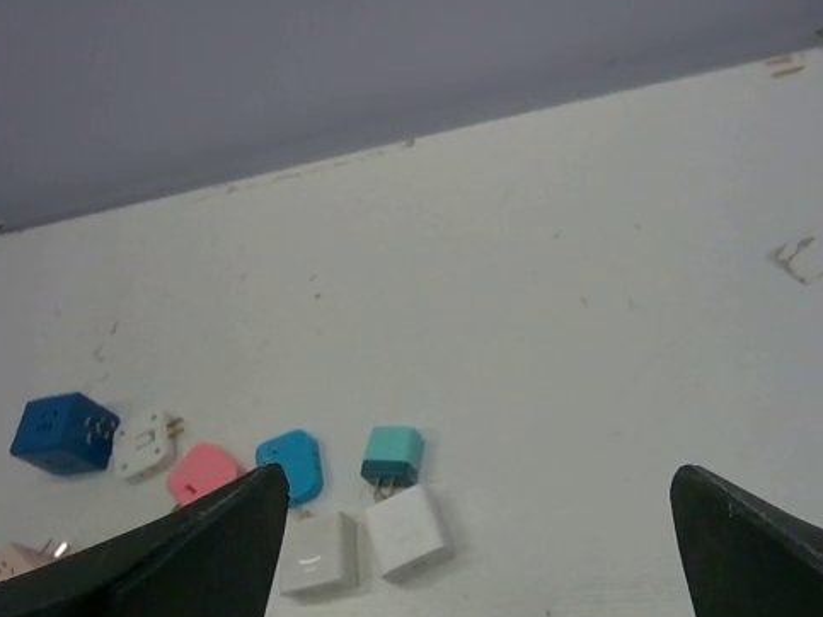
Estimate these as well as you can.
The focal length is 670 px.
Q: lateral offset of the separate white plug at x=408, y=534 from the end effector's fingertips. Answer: Left 5.5 centimetres
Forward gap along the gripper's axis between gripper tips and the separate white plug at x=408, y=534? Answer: About 16.1 centimetres
